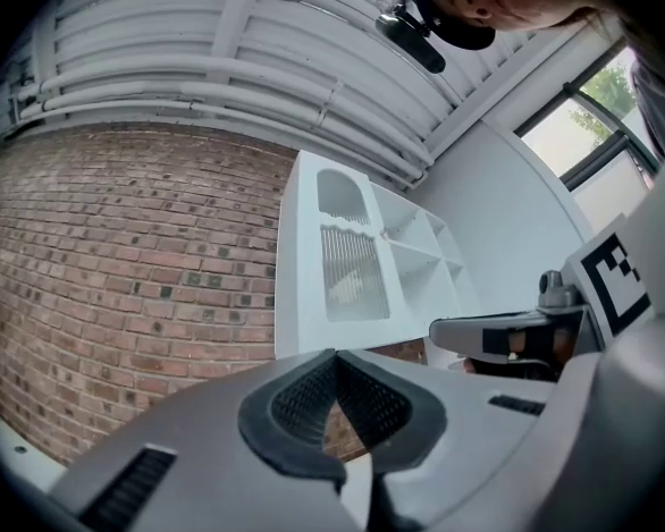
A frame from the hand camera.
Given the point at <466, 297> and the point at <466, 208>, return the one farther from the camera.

The point at <466, 208>

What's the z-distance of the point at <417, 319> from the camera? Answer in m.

Approximately 0.813 m

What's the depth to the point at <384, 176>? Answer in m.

Approximately 1.564 m

